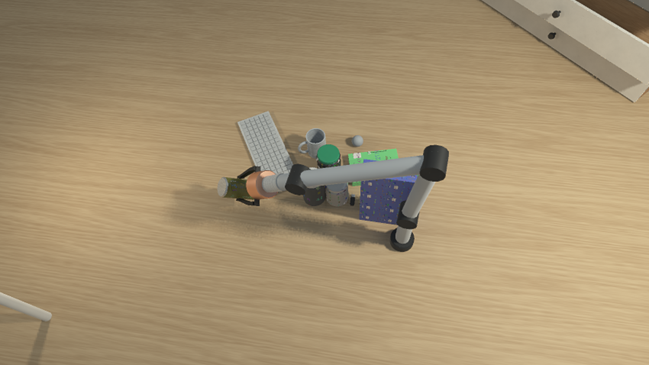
**Question:** Work out how far the jar @ <337, 194> is from the camera's viewpoint. I need it in m.
**Answer:** Approximately 1.43 m

**Question:** depth of the keyboard @ <266, 143>
I need it in m.
**Answer:** Approximately 1.63 m

**Question:** How long would a straight line from the keyboard @ <266, 143> to the jar @ <337, 194> be, in m?
**Answer:** Approximately 0.38 m

**Question:** farther from camera: the can @ <233, 188> than the mug @ <314, 138>?
**Answer:** No

**Question:** Camera distance of pixel <414, 176>, in m?
**Answer:** Approximately 1.21 m

**Question:** How far is it from the mug @ <314, 138> over to the can @ <233, 188>, in m?
**Answer:** Approximately 0.39 m

